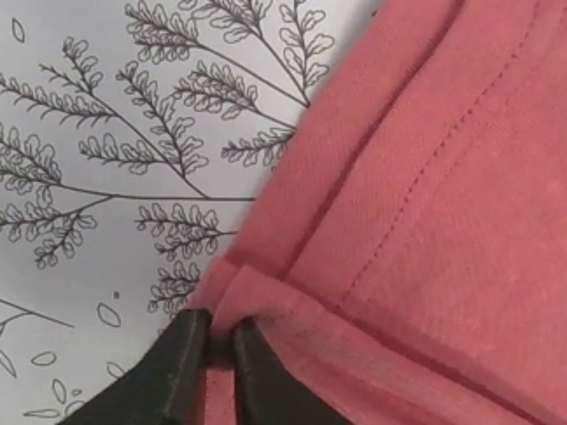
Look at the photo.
### Determine the left-right offset of the rose-red cloth at (517,236) from the fingertips. I need it in centimetres. No need to be exact. Number only. Positive means right.
7

